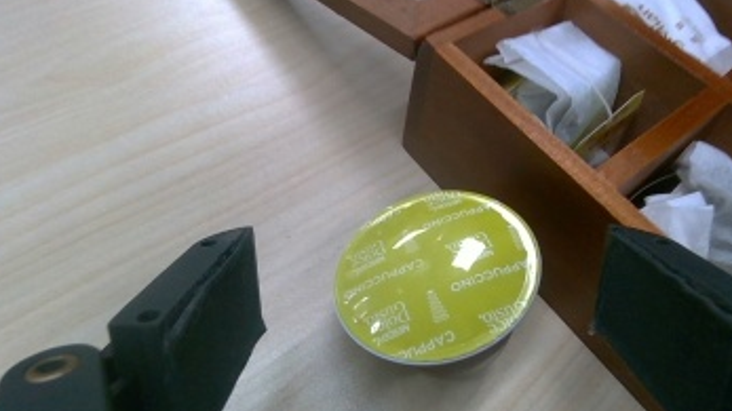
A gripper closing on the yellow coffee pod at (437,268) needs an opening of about 0.050 metres.
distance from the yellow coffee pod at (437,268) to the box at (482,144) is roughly 0.046 metres
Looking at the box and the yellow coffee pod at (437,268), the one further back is the box.
